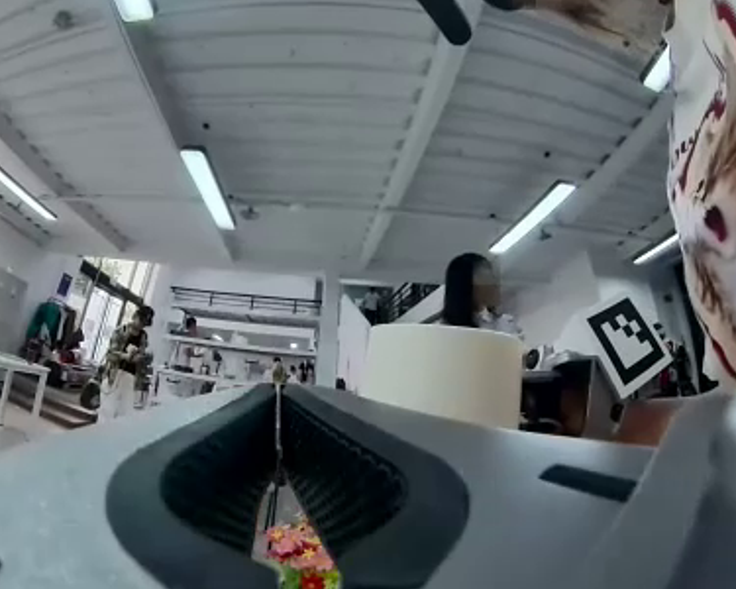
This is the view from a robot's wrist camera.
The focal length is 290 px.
Input: Work out how far pixel x=364, y=258 is from pixel x=146, y=107. Report lengths in meters. No need to be exact.
Output: 3.2 meters
Input: In three-dimensional space, how far apart are pixel x=491, y=46 and pixel x=424, y=232? Report lengths in meters. No need to be exact.
Output: 2.4 meters
Input: Tell me how far into the scene pixel x=44, y=391 sits, measured from the camera. Report lengths in meters. No need to be exact.
Output: 2.6 meters
Input: depth of pixel x=146, y=107
Report lengths in meters. No need to be exact.
Output: 1.6 meters
Input: What's the depth to pixel x=424, y=232? Report lengths in meters. No need to be exact.
Output: 3.8 meters
